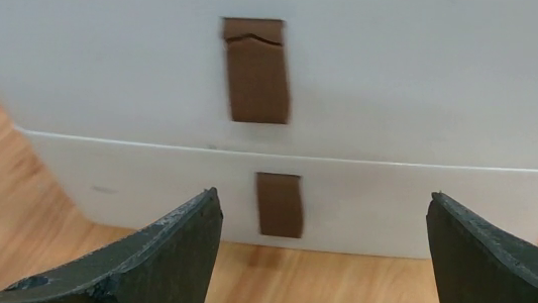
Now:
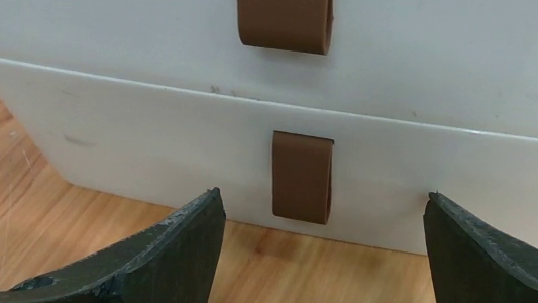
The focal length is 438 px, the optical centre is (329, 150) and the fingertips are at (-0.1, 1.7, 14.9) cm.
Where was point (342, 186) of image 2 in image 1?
[311, 208]
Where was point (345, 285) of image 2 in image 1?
[320, 285]
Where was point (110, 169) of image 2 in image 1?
[128, 209]
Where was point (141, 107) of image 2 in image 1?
[155, 162]
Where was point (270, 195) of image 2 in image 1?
[257, 218]
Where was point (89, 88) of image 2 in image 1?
[115, 151]
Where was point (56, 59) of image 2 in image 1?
[91, 132]
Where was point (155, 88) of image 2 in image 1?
[166, 148]
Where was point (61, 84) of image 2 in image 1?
[91, 148]
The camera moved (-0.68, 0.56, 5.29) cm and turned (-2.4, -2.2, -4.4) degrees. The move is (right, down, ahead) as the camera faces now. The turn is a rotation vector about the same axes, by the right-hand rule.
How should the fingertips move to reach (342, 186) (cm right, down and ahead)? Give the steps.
In image 1: (311, 208)
Lens distortion: small
Corrected for the turn = (311, 208) rotated by (2.4, 2.2, 4.4) degrees = (324, 188)
Disparity in x = 324 - 342 = -18 px
Pixels from centre = 324 - 329 = -5 px
Depth = (focal length * move right - pixels from centre * move ahead) / disparity = (438 * (-0.68) - (-5) * 5.29) / (-18) = (-297.84 - (-26.45)) / (-18) = -271.39 / (-18) = 15.1 cm
Right of the camera = (x - centre x) * depth / focal length = (342 - 329) * 15.1 / 438 = 0.4 cm
Down from the camera = (y - centre y) * depth / focal length = (186 - 150) * 15.1 / 438 = 1.2 cm
From the fingertips = (right, down, depth) - fingertips = (0.4, 1.2, 15.1) - (-0.1, 1.7, 14.9) = (0.5, -0.5, 0.2) cm
If I closed now, would that point be between the fingertips? yes
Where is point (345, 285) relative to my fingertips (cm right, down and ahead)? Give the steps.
In image 1: (320, 285)
Lens distortion: small
Corrected for the turn = (320, 285) rotated by (2.4, 2.2, 4.4) degrees = (327, 265)
Disparity in y = 265 - 285 = -20 px
Pixels from centre = 265 - 150 = 115 px
Depth = (focal length * move down - pixels from centre * move ahead) / disparity = (438 * 0.56 - 115 * 5.29) / (-20) = (245.28 - 608.35) / (-20) = -363.07 / (-20) = 18.2 cm
Right of the camera = (x - centre x) * depth / focal length = (345 - 329) * 18.2 / 438 = 0.7 cm
Down from the camera = (y - centre y) * depth / focal length = (285 - 150) * 18.2 / 438 = 5.6 cm
From the fingertips = (right, down, depth) - fingertips = (0.7, 5.6, 18.2) - (-0.1, 1.7, 14.9) = (0.8, 3.9, 3.3) cm
If I closed now, would that point be between the fingertips? no
